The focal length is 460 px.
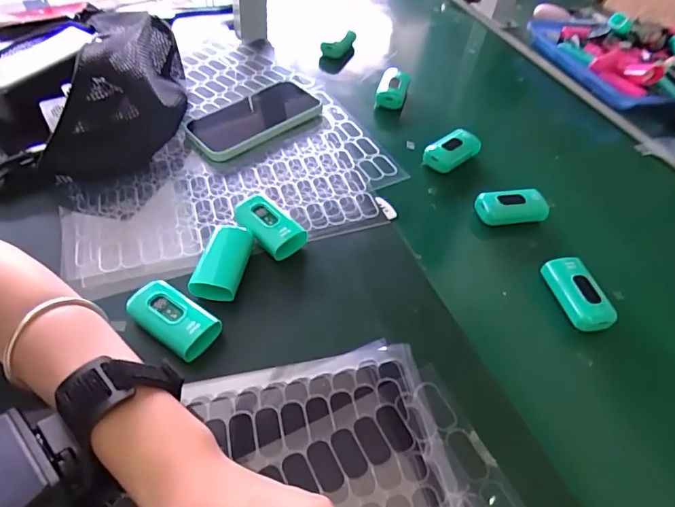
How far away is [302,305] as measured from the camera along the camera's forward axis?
372 mm

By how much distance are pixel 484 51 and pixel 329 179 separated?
481 millimetres

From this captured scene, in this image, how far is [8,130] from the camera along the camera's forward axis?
487 mm

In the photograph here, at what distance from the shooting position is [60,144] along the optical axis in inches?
16.82

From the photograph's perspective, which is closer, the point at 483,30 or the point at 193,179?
the point at 193,179

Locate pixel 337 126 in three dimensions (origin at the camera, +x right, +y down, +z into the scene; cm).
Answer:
(0.0, -14.4, 51.8)

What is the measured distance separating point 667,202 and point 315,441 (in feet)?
1.584

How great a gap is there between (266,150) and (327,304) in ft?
0.668

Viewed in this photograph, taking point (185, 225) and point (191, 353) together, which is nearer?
point (191, 353)

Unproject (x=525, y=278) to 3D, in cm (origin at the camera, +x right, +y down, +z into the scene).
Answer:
(20.3, 2.8, 49.2)

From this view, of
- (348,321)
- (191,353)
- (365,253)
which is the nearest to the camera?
(191,353)

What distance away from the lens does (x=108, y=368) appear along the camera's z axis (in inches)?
9.95

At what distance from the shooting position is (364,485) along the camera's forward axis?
0.273 meters

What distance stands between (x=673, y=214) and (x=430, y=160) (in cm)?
27.4

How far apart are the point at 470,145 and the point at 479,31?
0.382m

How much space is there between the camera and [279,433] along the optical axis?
0.955ft

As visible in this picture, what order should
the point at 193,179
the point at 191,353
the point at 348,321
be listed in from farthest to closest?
the point at 193,179 → the point at 348,321 → the point at 191,353

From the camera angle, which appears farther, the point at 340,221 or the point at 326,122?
the point at 326,122

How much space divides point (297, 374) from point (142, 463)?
0.117m

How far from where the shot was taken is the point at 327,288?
0.381 metres

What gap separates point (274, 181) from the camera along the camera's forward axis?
456 mm

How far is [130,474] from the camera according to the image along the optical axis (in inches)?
9.06

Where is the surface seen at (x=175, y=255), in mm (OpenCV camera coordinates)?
(-140, 1, 394)
